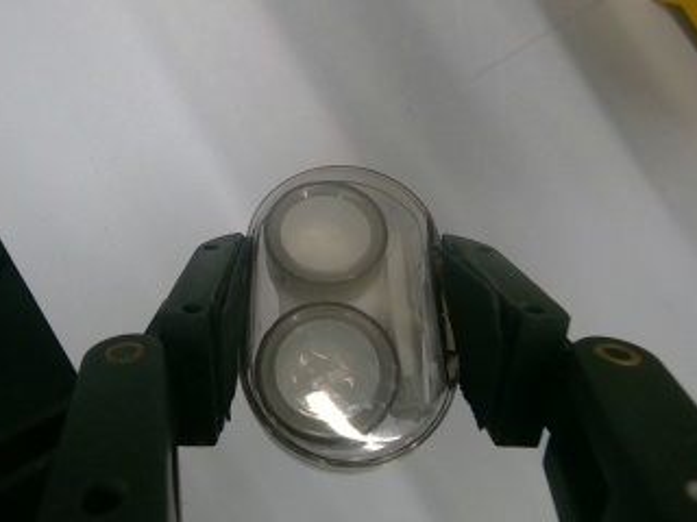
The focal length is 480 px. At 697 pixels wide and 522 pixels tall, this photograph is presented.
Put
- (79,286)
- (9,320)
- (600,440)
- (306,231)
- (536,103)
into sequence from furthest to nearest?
(9,320) > (536,103) > (79,286) > (306,231) > (600,440)

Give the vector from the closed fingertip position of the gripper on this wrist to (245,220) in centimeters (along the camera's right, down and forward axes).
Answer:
(-4.2, -2.4, 8.6)

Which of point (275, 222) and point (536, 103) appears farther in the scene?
point (536, 103)

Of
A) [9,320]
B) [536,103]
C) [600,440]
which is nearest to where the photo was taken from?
[600,440]

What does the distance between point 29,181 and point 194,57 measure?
3.53 inches

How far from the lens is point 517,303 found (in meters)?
0.074

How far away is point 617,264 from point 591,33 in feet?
0.331

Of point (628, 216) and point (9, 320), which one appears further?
point (9, 320)

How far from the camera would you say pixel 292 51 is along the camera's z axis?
0.204 meters

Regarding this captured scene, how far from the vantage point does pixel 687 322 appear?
0.695ft

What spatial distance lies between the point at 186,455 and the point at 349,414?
0.149 metres

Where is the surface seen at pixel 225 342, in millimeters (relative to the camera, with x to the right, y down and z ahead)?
(-20, 13, 75)

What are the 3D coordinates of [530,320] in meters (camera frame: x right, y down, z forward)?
(0.026, 0.009, 0.071)

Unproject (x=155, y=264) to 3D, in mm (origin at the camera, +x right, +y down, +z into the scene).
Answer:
(-82, 1, 195)

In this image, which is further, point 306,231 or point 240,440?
point 240,440

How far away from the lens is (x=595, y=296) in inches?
8.24

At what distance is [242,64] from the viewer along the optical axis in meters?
0.202

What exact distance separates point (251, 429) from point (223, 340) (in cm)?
13.4

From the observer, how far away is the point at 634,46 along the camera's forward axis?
216 mm

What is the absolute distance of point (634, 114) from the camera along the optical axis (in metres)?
0.215

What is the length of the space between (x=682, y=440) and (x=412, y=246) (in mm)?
46

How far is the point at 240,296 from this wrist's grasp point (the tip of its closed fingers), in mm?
33

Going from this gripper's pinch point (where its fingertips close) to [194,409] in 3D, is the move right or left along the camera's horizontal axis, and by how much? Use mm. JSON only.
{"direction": "left", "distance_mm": 22}

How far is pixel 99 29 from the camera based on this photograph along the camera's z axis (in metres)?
0.197

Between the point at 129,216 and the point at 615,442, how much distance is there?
19.0 cm

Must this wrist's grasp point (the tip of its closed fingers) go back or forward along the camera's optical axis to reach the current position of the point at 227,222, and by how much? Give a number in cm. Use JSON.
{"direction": "forward", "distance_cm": 8.6}

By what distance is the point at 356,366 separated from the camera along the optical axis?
0.075 metres
